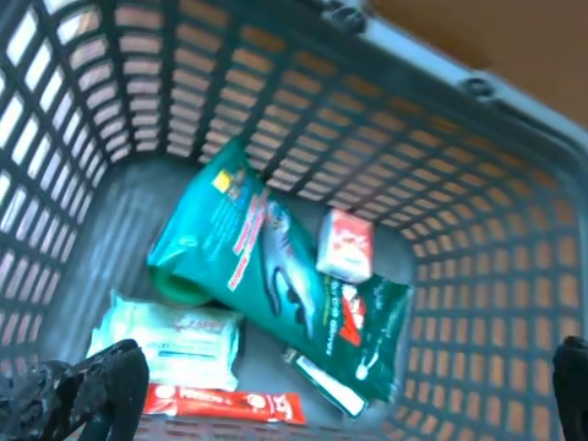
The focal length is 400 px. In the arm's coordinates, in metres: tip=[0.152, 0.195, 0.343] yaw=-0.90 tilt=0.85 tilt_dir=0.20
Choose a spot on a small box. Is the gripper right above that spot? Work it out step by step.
Small box: pixel (344, 262)
Where the gripper would land: (197, 340)
Offset right in the picture: about 0.131 m
Offset up in the picture: about 0.077 m
Picture right, in the arm's axes = (cos(yaw), sin(yaw)) = (cos(-0.90), sin(-0.90)) = (0.622, -0.783)
Picture up, in the arm's axes = (-sin(yaw), cos(yaw)) = (0.783, 0.622)
Move = offset right * picture right + offset up * picture up = 0.131 * (0.622, -0.783) + 0.077 * (0.783, 0.622) = (0.142, -0.055) m
Target = tip + move = (0.152, 0.195) + (0.142, -0.055) = (0.294, 0.140) m
Length of the move = sqrt(0.142^2 + (-0.055)^2) = 0.152 m
Lined up (within 0.02 m)? 0.152 >= 0.02, so no
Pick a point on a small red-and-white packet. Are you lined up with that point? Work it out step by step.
Small red-and-white packet: pixel (173, 399)
Where the gripper would land: (197, 340)
Offset right in the picture: about -0.015 m
Offset up in the picture: about -0.047 m
Picture right, in the arm's axes = (cos(yaw), sin(yaw)) = (cos(-0.90), sin(-0.90)) = (0.622, -0.783)
Picture up, in the arm's axes = (-sin(yaw), cos(yaw)) = (0.783, 0.622)
Move = offset right * picture right + offset up * picture up = -0.015 * (0.622, -0.783) + (-0.047) * (0.783, 0.622) = (-0.046, -0.017) m
Target = tip + move = (0.152, 0.195) + (-0.046, -0.017) = (0.106, 0.178) m
Length of the move = sqrt((-0.046)^2 + (-0.017)^2) = 0.049 m
Lined up (within 0.02 m)? 0.049 >= 0.02, so no
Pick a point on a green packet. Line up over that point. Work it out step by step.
Green packet: pixel (233, 255)
Where the gripper would land: (197, 340)
Offset right in the picture: about 0.011 m
Offset up in the picture: about 0.065 m
Picture right, in the arm's axes = (cos(yaw), sin(yaw)) = (cos(-0.90), sin(-0.90)) = (0.622, -0.783)
Picture up, in the arm's axes = (-sin(yaw), cos(yaw)) = (0.783, 0.622)
Move = offset right * picture right + offset up * picture up = 0.011 * (0.622, -0.783) + 0.065 * (0.783, 0.622) = (0.058, 0.032) m
Target = tip + move = (0.152, 0.195) + (0.058, 0.032) = (0.210, 0.227) m
Length of the move = sqrt(0.058^2 + 0.032^2) = 0.066 m
Lined up before the move (within 0.02 m)? 0.066 >= 0.02, so no
